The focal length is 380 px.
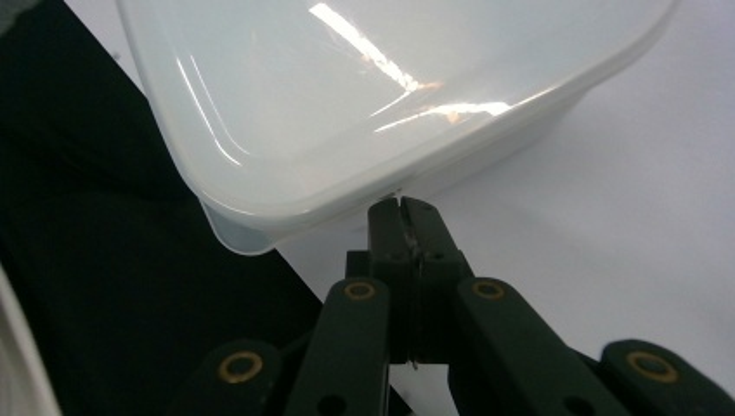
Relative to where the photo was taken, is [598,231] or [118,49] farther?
[118,49]

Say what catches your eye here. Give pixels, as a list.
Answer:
- container [364,111]

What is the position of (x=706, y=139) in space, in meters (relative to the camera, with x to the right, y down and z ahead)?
(0.129, -0.026, 0.142)

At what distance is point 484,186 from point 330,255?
0.07 metres

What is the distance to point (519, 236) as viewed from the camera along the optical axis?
0.500 feet

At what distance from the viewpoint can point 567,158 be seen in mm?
153

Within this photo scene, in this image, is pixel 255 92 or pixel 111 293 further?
pixel 111 293

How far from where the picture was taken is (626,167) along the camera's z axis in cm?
14.8

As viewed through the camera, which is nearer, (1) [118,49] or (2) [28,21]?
(1) [118,49]

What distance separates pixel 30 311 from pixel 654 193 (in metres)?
0.31

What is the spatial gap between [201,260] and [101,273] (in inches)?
2.35

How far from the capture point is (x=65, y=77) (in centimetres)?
27.1

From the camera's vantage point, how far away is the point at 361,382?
52mm

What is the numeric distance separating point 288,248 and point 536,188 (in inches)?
4.26

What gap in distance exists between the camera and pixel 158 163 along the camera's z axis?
257 mm

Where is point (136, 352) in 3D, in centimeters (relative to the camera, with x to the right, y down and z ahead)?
(-12.2, 7.6, 19.8)

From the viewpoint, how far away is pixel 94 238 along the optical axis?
226 mm

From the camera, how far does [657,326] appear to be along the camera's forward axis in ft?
0.46
